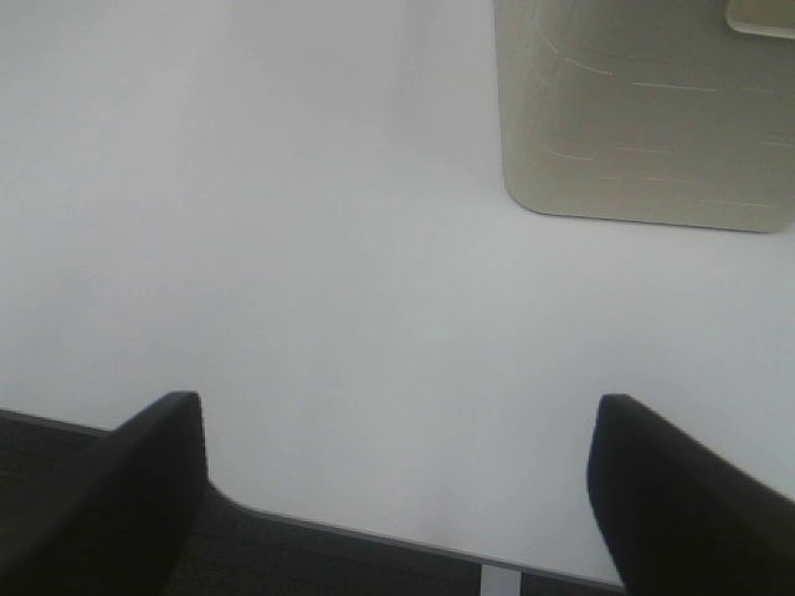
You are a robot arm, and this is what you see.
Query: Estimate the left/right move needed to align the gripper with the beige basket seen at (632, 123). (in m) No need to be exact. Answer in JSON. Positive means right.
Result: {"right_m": 0.15}
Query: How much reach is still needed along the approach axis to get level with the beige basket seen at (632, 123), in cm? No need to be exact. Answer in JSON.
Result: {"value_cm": 28}
